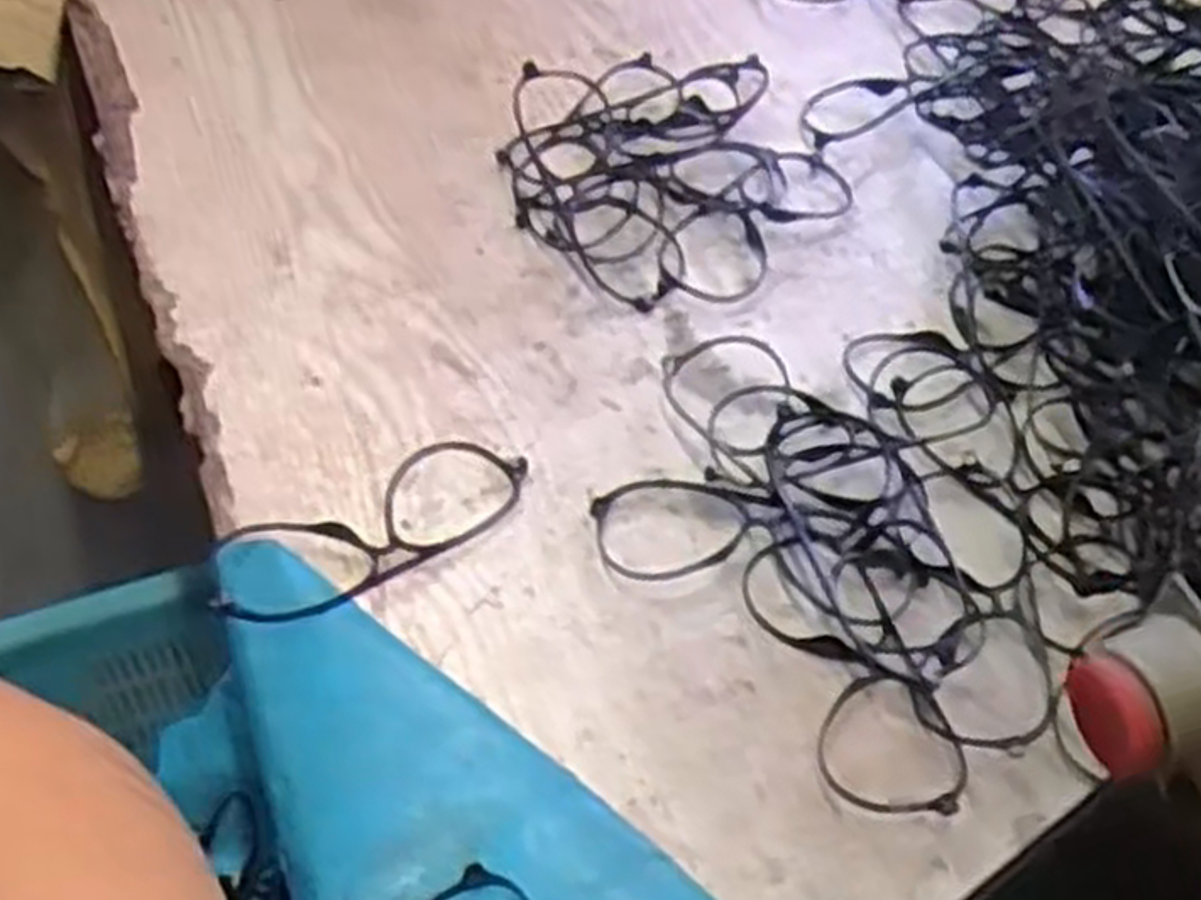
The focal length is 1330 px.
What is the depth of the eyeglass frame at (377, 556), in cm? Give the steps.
Edge pixels: (213, 605), (528, 465)
Real span ~ 14.9 cm
Span in pixels = sqrt((528 - 213)**2 + (605 - 465)**2) = 345 px
Depth = focal length * real span / span in pixels = 1330 * 14.9 / 345 = 57.4 cm
